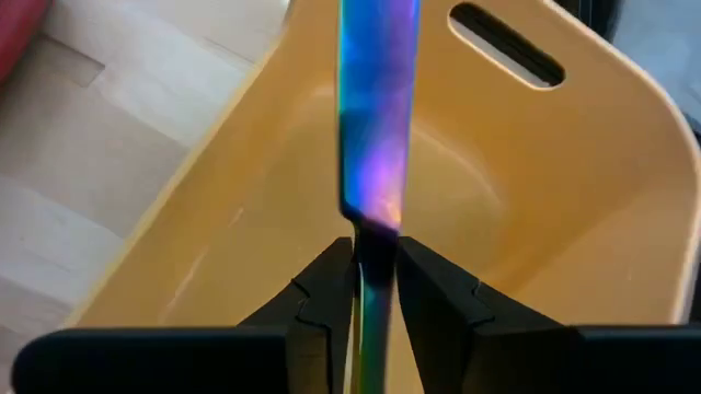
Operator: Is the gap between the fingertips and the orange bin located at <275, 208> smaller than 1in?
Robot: no
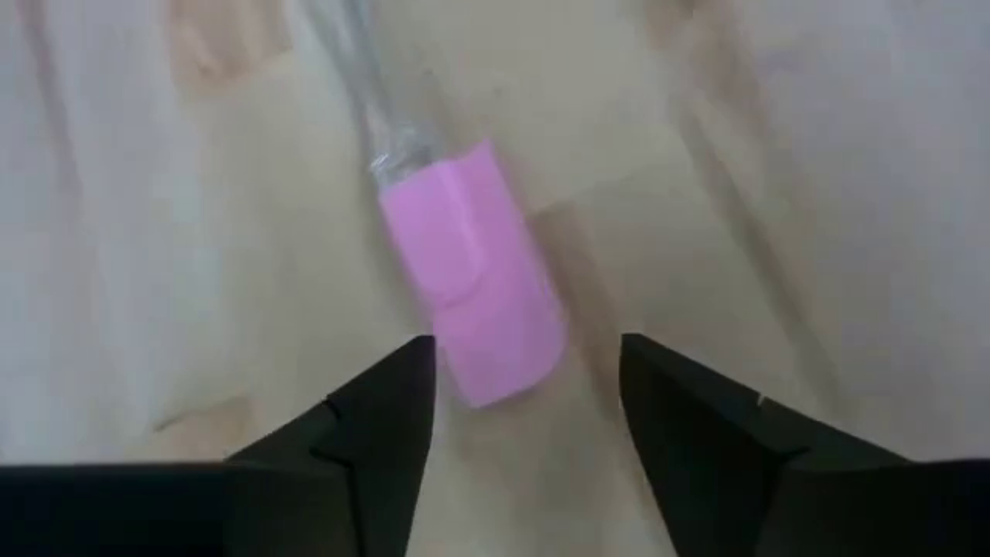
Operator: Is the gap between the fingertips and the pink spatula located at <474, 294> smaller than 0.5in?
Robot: no
